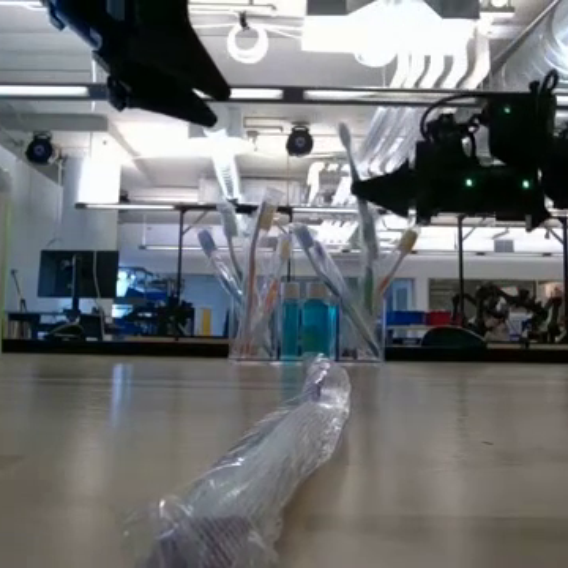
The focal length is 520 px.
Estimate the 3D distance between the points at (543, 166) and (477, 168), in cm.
6.9
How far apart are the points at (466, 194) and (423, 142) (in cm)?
9.2
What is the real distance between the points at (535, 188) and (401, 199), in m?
0.141
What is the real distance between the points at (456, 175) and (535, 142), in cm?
8.3
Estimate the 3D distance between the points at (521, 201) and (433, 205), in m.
0.093
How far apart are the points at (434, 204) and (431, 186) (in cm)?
6.9
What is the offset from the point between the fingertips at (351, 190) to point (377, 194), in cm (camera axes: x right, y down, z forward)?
2.8, 1.0, -2.5
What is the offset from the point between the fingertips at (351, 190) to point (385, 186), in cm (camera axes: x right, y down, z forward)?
3.7, 0.1, -2.5
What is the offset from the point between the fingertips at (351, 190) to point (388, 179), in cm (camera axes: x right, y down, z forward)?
4.0, -0.8, -2.9
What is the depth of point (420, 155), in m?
0.528
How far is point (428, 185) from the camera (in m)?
0.523
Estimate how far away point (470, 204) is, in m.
0.577
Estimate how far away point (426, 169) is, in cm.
52.5
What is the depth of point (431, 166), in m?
0.524
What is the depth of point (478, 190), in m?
0.573
